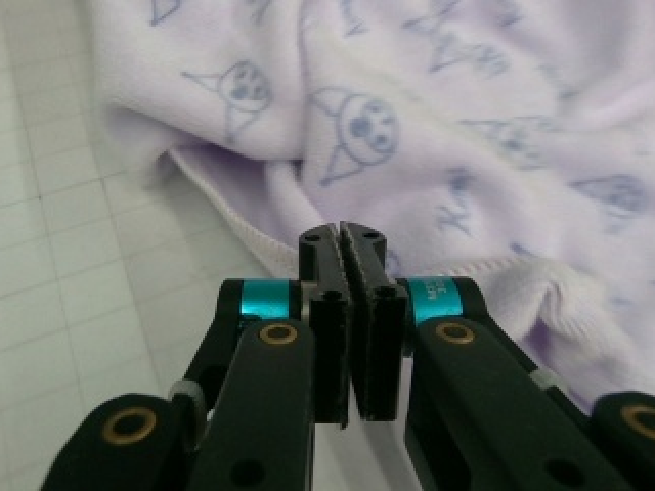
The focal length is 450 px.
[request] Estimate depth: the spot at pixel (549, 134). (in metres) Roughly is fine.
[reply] Roughly 0.22 metres
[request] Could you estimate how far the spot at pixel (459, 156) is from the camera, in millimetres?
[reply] Roughly 170 millimetres
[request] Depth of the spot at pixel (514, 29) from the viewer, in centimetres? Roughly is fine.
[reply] Roughly 26 centimetres
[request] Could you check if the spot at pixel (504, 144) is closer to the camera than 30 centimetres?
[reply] Yes
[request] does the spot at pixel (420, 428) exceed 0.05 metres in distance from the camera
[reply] Yes
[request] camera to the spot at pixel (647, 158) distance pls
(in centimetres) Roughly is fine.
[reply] Roughly 22 centimetres
